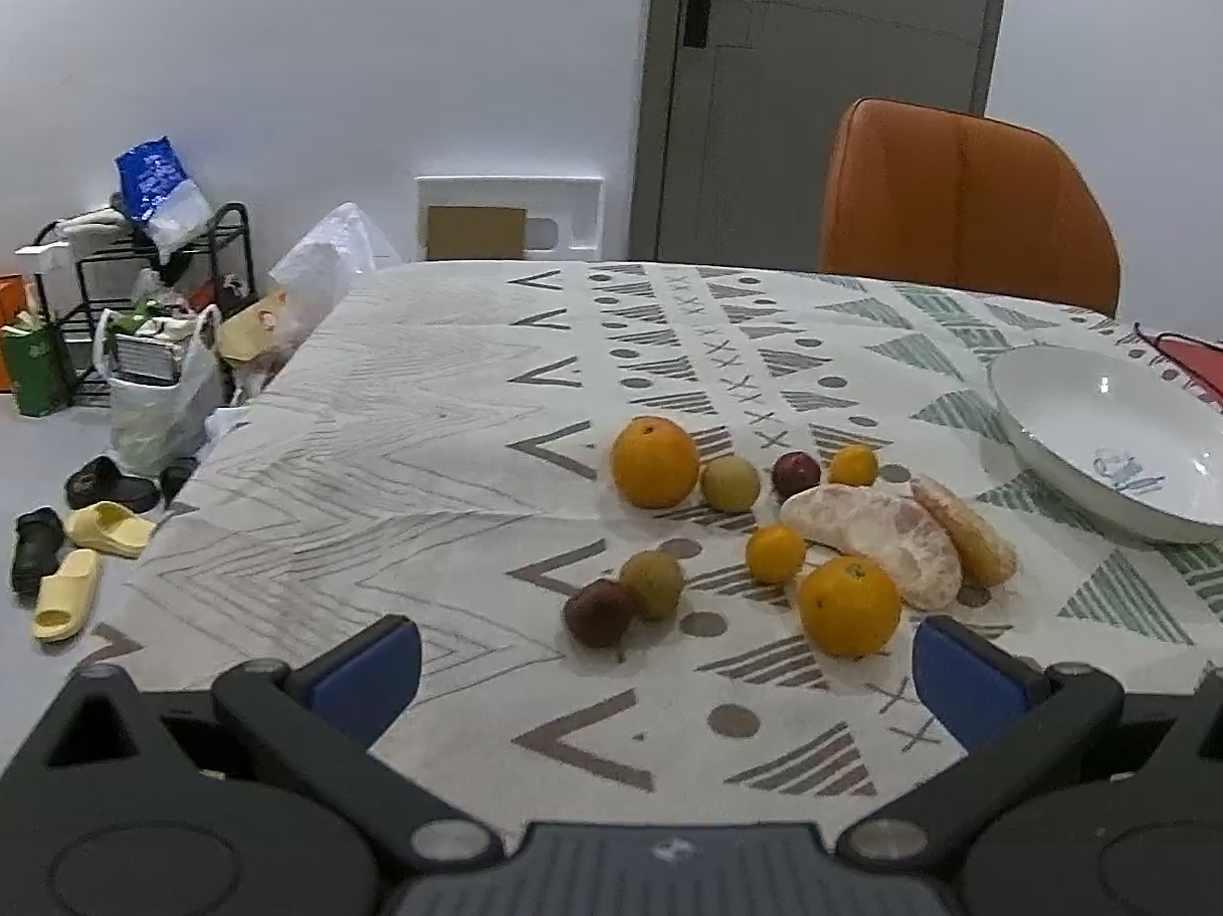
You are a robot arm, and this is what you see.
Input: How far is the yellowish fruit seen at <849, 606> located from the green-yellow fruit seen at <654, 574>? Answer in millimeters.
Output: Around 74 mm.
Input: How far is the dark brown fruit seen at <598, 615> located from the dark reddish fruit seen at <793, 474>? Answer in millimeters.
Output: Around 133 mm.
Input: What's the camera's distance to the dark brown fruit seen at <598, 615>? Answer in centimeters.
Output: I'd estimate 26.4 cm.
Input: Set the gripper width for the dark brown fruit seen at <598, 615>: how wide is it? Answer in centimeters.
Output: Roughly 2.3 cm.
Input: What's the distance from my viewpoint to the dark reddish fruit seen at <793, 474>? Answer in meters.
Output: Estimated at 0.354 m.
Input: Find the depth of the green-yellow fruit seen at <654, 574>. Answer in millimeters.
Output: 281 mm.
